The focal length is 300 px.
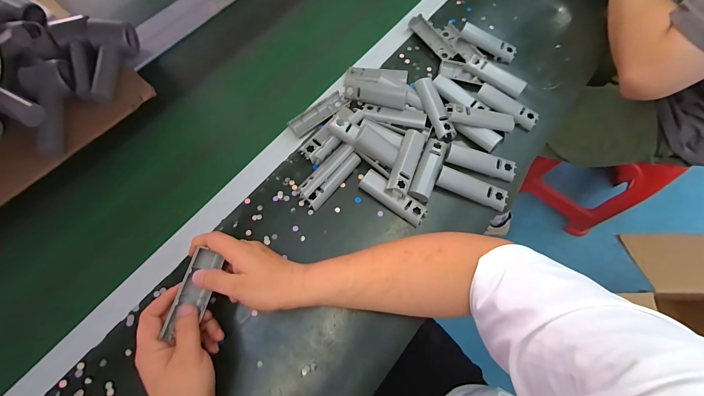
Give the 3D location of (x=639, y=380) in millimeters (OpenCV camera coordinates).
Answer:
(159, 101, 166)

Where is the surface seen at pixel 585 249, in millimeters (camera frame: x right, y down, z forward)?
(947, 210, 1212)

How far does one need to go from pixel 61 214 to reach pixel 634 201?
150.0 centimetres

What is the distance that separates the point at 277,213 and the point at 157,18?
502mm

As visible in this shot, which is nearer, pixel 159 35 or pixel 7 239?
pixel 7 239

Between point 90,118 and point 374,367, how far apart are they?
58.3 cm

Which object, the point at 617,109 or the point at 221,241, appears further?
the point at 617,109

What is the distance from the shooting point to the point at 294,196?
44.8 cm

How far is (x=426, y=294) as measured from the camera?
0.34 metres

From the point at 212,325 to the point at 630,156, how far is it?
96.1cm

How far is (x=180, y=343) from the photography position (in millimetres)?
312

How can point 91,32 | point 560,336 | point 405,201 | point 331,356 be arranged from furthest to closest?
point 91,32, point 405,201, point 331,356, point 560,336

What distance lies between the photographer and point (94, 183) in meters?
0.47

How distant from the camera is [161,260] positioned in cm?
40.8

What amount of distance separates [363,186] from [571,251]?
1.21 m

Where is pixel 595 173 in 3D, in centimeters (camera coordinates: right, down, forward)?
(103.9, -10.5, 127.5)

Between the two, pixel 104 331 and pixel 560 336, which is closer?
pixel 560 336

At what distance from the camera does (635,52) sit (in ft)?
1.61

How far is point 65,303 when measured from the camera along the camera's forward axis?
0.50 m

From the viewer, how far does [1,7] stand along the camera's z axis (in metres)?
0.53

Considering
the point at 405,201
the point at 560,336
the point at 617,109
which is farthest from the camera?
the point at 617,109

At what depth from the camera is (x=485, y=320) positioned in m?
0.30

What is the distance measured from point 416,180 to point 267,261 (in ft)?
0.77
